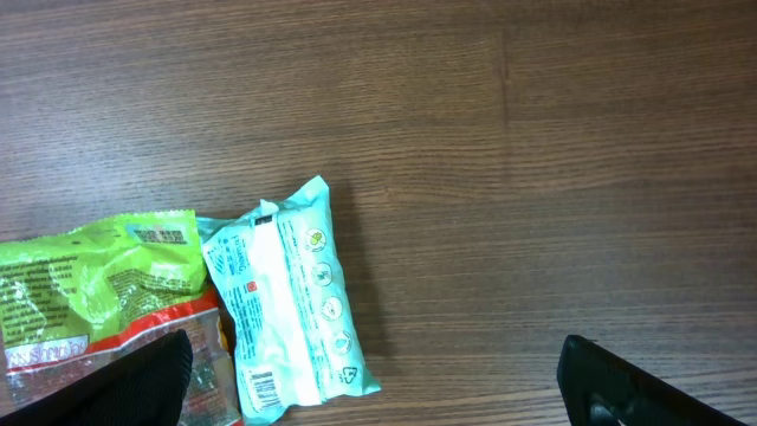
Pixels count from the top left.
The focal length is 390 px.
side-to-side offset of the packet at (269, 252) from fingertips
A: right: 0.058 m
B: left: 0.058 m
B
In this picture, how far from the camera is the packet at (269, 252)?
A: 0.052 m
B: 0.026 m
C: 0.207 m
D: 0.104 m
C
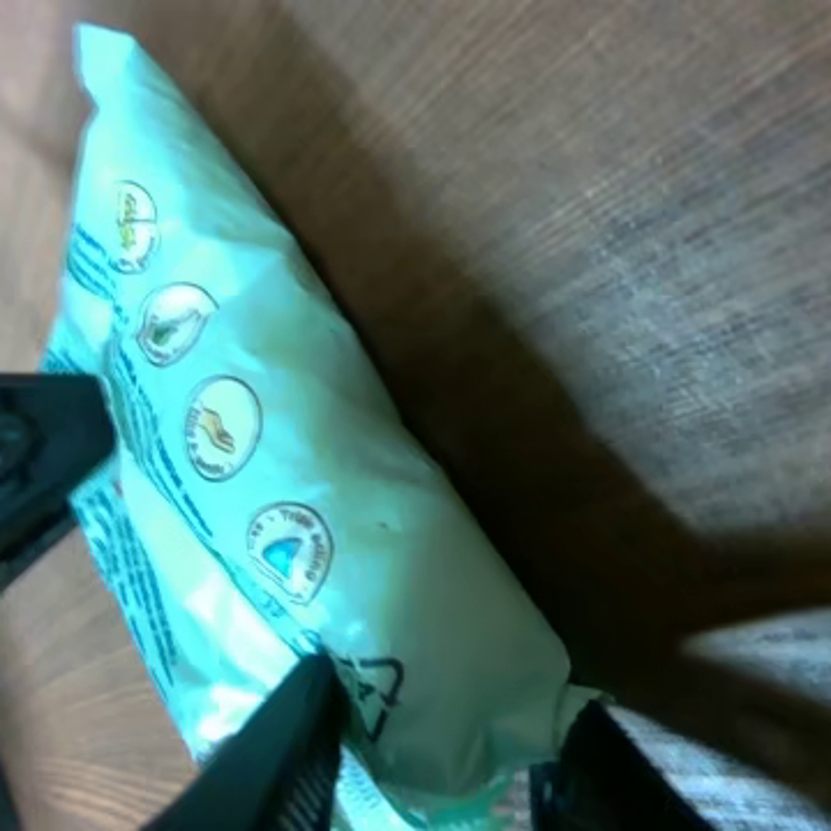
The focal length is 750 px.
side-to-side offset of the teal pack at (289, 543) from fingertips
left: 0.017 m
In this picture, how far from the camera is the teal pack at (289, 543)?
A: 0.092 m
B: 0.057 m
A
